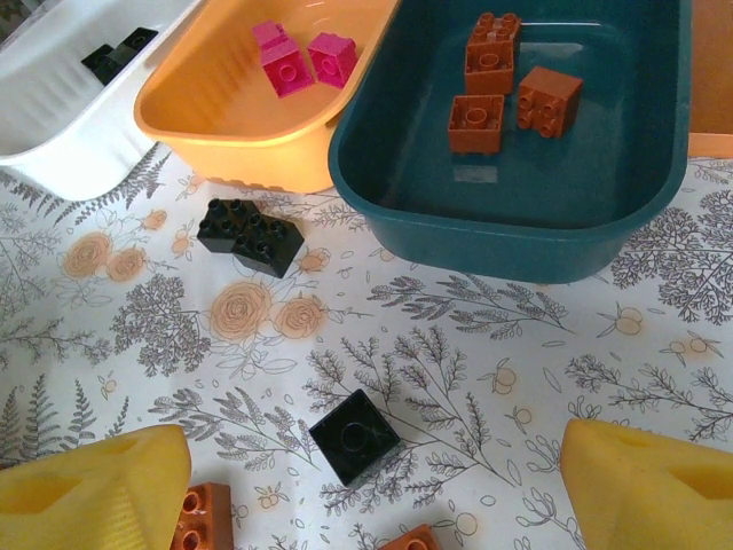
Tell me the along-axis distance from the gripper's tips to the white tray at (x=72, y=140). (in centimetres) 24.8 centimetres more.
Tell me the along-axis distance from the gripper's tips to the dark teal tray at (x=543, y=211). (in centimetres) 18.2 centimetres more.
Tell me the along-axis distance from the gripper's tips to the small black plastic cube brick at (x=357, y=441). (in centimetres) 8.2 centimetres more.
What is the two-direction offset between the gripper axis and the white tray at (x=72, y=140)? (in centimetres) The alignment correction needed for the white tray at (x=72, y=140) in the gripper frame is 20.4 centimetres to the left and 2.7 centimetres up.
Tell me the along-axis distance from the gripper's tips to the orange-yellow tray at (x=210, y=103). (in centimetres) 30.9 centimetres more.
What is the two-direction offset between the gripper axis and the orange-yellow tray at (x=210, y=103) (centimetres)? Aligning the claw with the orange-yellow tray at (x=210, y=103) in the end effector's frame takes 12.6 centimetres to the left and 4.5 centimetres up.
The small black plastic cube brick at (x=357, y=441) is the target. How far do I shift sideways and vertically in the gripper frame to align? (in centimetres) You'd move 0.6 centimetres to the left and 8.3 centimetres down.
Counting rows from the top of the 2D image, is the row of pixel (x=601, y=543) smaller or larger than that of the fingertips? The row number is larger for pixel (x=601, y=543).
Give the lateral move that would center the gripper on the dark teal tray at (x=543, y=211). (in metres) Probably 0.102 metres to the right.
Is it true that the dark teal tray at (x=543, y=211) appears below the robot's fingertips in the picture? No.
